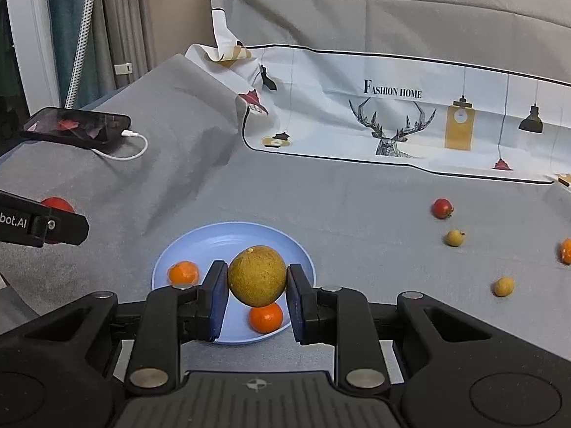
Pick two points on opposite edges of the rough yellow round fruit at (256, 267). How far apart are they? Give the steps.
Real size ≈ 2.3 cm
Opposite edges: (256, 245), (256, 306)
Size in the image = 306 − 245 = 61 px
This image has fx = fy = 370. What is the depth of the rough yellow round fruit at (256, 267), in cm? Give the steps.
Depth = focal length × real size ÷ size in the image = 370 × 2.3 ÷ 61 = 14.0 cm
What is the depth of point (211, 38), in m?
1.039
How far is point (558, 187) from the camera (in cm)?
52.3
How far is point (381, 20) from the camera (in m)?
0.665
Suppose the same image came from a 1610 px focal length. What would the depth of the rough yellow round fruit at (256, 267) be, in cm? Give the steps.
Depth = focal length × real size ÷ size in the image = 1610 × 2.3 ÷ 61 = 60.7 cm
